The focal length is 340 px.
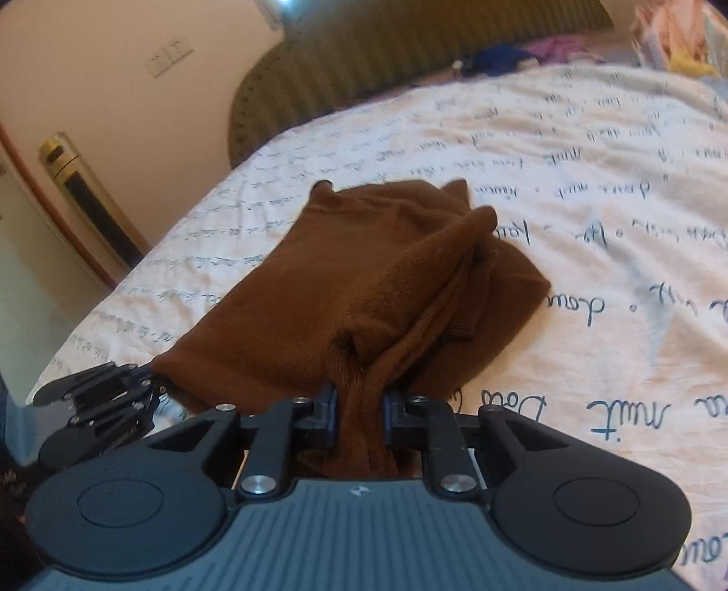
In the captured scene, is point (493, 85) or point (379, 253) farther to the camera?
point (493, 85)

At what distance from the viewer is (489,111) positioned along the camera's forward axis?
38.2 cm

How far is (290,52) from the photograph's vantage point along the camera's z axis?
903 mm

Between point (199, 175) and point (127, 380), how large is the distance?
1.083 m

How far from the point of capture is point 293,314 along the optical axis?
193 mm

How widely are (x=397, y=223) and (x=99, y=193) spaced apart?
111.0 cm

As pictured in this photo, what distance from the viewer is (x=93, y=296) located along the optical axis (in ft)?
3.474

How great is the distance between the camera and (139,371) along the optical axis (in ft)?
0.717

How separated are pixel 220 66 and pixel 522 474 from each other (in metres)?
1.309

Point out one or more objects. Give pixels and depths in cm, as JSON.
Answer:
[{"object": "tall heater", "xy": [87, 196], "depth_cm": 79.2}]

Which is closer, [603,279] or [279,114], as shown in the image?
[603,279]

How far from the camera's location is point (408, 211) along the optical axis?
0.250 metres

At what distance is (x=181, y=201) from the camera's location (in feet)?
3.555

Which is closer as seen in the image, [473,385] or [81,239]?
[473,385]

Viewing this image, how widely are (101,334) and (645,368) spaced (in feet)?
2.138

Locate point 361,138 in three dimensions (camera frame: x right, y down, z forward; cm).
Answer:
(0.5, -28.0, 51.5)

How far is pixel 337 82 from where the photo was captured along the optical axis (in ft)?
3.292

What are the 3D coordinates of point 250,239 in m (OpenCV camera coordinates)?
(-0.144, -0.088, 0.427)
